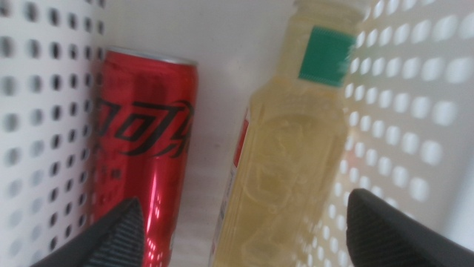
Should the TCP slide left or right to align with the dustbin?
left

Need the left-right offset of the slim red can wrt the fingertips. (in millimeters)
58 left

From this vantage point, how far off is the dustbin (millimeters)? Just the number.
175

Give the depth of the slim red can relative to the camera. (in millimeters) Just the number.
197

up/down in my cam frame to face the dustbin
up

